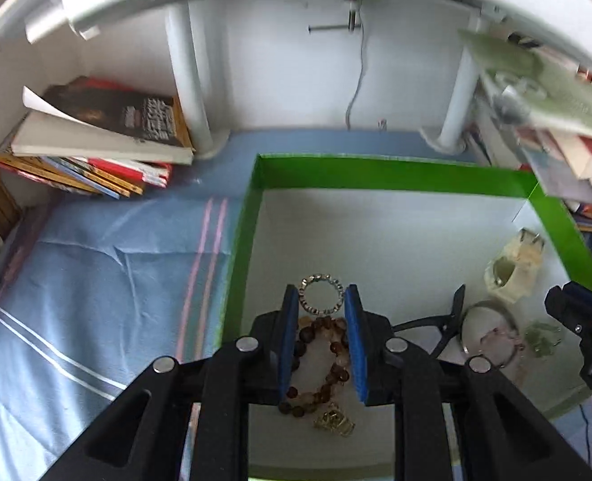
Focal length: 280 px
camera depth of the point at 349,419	15 centimeters
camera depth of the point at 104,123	22 centimeters
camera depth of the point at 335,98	35 centimeters
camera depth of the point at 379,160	19 centimeters
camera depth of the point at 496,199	21 centimeters
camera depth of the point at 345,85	34 centimeters
